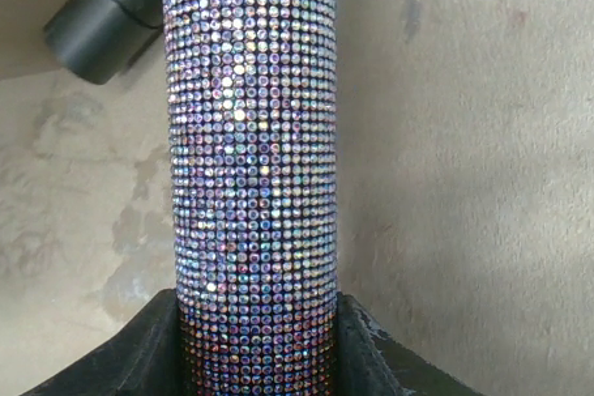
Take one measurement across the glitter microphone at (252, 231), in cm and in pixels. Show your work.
Real size ≈ 3.5 cm
Endpoints: (174, 232), (336, 230)
Size in pixels = √((336 - 174)² + (232 - 230)²) = 162 px
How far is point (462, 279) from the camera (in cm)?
15.4
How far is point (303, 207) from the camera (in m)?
0.117
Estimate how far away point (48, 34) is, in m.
0.192
